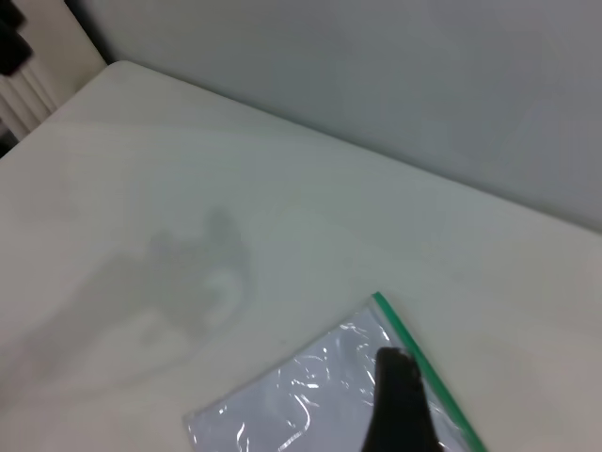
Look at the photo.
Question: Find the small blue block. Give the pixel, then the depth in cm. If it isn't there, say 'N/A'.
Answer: N/A

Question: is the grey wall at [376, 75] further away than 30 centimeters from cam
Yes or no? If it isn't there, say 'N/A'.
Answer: Yes.

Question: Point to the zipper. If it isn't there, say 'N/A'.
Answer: [414, 353]

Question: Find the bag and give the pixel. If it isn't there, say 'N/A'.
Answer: [301, 405]

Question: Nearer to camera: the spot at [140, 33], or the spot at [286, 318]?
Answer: The spot at [286, 318].

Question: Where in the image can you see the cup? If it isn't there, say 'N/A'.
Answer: N/A

